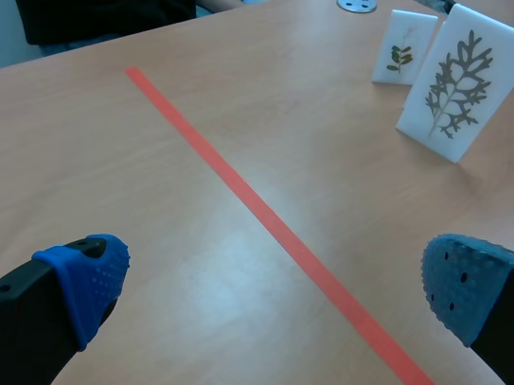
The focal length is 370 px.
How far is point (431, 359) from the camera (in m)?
0.299
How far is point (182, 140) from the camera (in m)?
0.425
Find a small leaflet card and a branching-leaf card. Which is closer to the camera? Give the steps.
Small leaflet card: pixel (404, 48), depth: about 49.3 cm
Branching-leaf card: pixel (466, 79), depth: about 37.4 cm
Comparison: 37.4 < 49.3
Answer: branching-leaf card
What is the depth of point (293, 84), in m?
0.492
